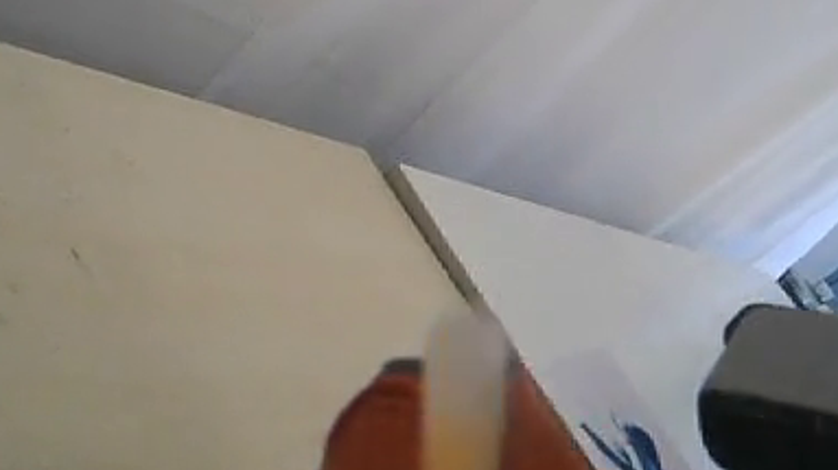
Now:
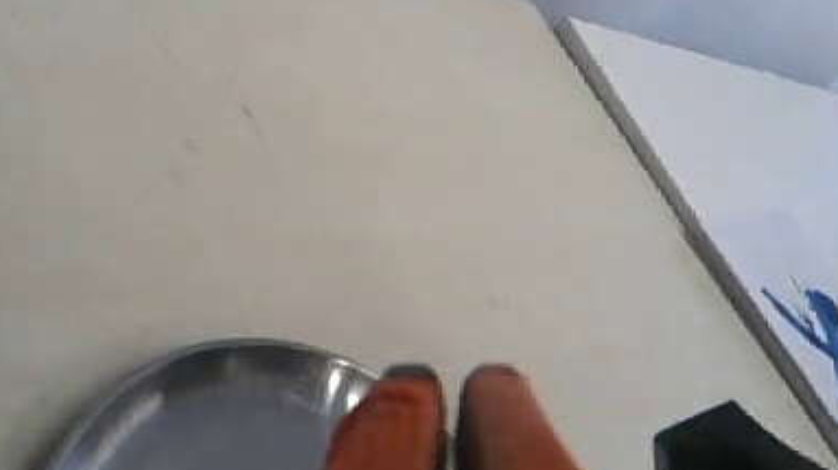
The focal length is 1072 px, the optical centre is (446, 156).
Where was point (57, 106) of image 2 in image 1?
out of view
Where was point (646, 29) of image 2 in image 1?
[474, 175]
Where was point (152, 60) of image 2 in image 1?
out of view
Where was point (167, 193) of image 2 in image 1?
out of view
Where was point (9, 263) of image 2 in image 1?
out of view
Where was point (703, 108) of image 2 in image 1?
[527, 250]
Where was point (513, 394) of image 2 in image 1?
on the gripper
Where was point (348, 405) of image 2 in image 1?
out of view
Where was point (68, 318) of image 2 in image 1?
out of view
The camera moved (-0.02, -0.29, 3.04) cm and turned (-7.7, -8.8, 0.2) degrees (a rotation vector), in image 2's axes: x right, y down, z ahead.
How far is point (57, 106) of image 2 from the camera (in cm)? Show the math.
Same point in image 1: out of view, so can't triangulate
Depth ~ 49.8 cm
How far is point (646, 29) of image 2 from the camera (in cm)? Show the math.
Same point in image 1: (474, 175)
Lens distortion: small
With the camera's turn undone = (474, 175) rotated by (7.7, 8.8, -0.2) degrees = (642, 29)
Shift in x = 642 - 646 = -4 px, too small to triangulate
Depth ~ 122.6 cm
